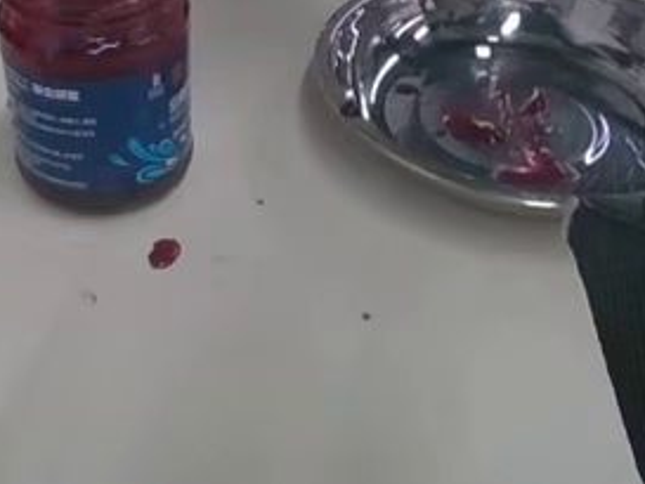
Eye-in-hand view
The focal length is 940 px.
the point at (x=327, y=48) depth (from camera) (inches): 12.8
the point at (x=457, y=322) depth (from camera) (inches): 10.7
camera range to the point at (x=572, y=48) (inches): 14.1
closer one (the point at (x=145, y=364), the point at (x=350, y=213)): point at (x=145, y=364)
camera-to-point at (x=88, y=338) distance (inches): 10.0
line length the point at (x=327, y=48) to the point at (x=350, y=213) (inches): 2.5
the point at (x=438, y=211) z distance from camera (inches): 11.9
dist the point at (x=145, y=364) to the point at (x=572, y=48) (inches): 8.1
